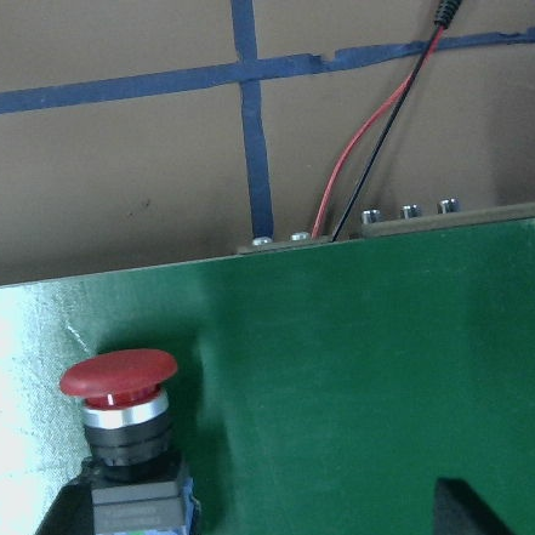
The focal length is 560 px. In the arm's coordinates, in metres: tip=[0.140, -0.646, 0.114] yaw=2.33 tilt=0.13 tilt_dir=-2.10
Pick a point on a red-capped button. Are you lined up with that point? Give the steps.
Red-capped button: pixel (123, 379)
Going straight down, the gripper lands at: (255, 449)
Offset right in the image ~ -0.044 m
Offset up in the image ~ 0.029 m
Image right, in the arm's axes = (cos(yaw), sin(yaw)) = (cos(2.33), sin(2.33)) = (-0.688, 0.725)
Image up, in the arm's axes = (-sin(yaw), cos(yaw)) = (-0.725, -0.688)
Move = offset right * image right + offset up * image up = -0.044 * (-0.688, 0.725) + 0.029 * (-0.725, -0.688) = (0.009, -0.052) m
Goal = tip + move = (0.140, -0.646) + (0.009, -0.052) = (0.149, -0.698) m
Length of the move = sqrt(0.009**2 + (-0.052)**2) = 0.053 m
Lined up (within 0.02 m)? 0.053 >= 0.02, so no
